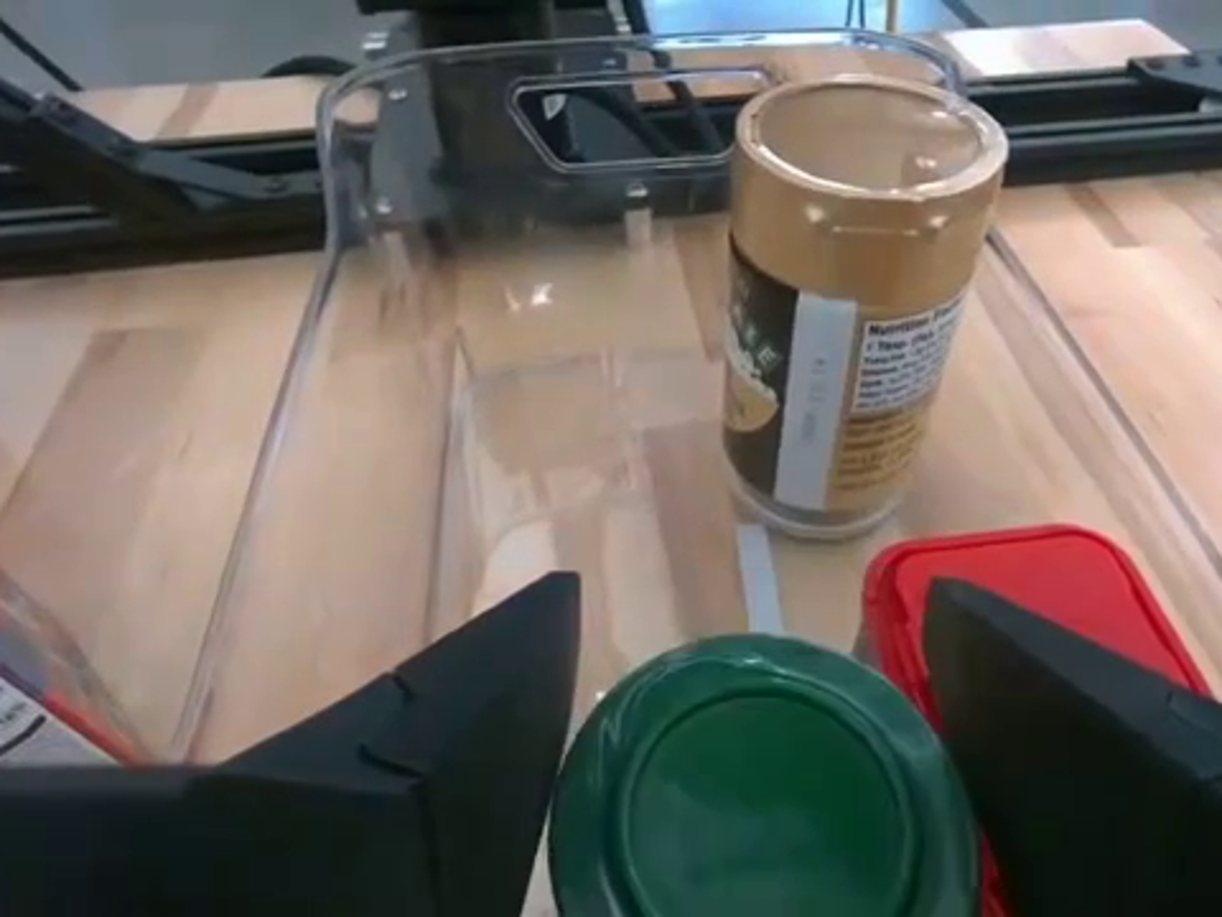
[request] How much jaw opening does the brown-lidded jar at column 856, row 306 require (m)? No need to be exact. Just the number.
[reply] 0.05
[request] Figure out the length of the brown-lidded jar at column 856, row 306. (Unit: m) No need to be exact. Just the number.
[reply] 0.12
[request] Depth of the green-lidded jar at column 747, row 775 from the viewer (m)? No need to be exact. Just the number.
[reply] 0.09
